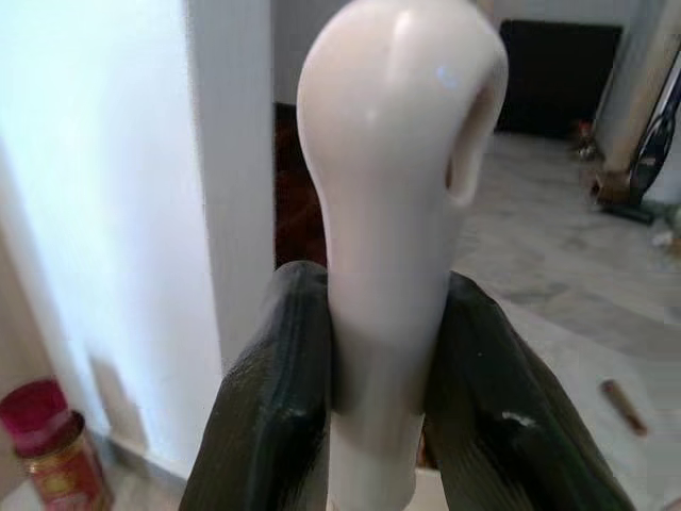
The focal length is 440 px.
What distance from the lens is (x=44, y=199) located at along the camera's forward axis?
1.972 feet

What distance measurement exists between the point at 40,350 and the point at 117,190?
1.627 ft

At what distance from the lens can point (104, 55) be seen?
0.439 meters

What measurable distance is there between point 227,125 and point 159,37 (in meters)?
0.105

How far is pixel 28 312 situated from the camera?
77.8 centimetres

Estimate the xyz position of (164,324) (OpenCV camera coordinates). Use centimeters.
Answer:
(-25.5, 9.7, 60.8)

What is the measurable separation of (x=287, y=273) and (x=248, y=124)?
465 mm

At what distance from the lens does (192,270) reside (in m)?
0.531

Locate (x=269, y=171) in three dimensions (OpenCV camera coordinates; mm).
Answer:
(-100, -111, 577)

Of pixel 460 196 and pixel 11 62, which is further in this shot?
pixel 11 62

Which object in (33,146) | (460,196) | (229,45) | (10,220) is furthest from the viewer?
(10,220)

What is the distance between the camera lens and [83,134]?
0.504m

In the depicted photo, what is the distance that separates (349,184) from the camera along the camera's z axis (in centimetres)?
6.1

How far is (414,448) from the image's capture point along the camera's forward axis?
0.303 feet

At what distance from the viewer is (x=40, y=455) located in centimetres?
67.4
